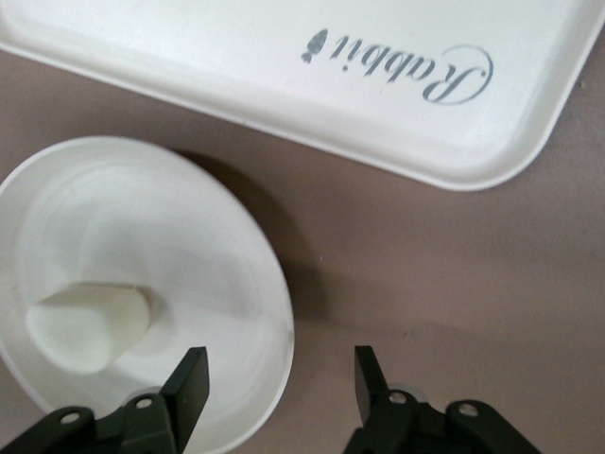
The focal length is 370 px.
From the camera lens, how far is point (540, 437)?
0.20 metres

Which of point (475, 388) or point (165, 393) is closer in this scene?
point (165, 393)

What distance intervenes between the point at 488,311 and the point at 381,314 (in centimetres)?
5.6

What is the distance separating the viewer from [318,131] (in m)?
0.19

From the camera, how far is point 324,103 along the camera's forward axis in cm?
18.2

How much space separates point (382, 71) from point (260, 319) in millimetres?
146

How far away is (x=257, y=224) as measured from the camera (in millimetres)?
208

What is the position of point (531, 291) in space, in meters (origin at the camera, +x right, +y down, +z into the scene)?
(0.116, 0.032, 0.186)

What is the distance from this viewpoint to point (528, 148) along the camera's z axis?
0.16 meters

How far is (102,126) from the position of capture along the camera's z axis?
0.699ft

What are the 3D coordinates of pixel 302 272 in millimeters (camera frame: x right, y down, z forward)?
(-1, 25, 209)

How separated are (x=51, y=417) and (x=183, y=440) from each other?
0.135 feet

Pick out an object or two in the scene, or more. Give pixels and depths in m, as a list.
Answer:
- bun (85, 326): 0.198 m
- bare table (424, 274): 0.195 m

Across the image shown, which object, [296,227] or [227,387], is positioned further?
[227,387]

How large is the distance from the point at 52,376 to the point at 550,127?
0.32 meters

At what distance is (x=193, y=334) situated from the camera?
0.23 metres

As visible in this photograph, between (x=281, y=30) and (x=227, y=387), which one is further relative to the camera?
(x=227, y=387)

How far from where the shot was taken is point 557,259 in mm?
180
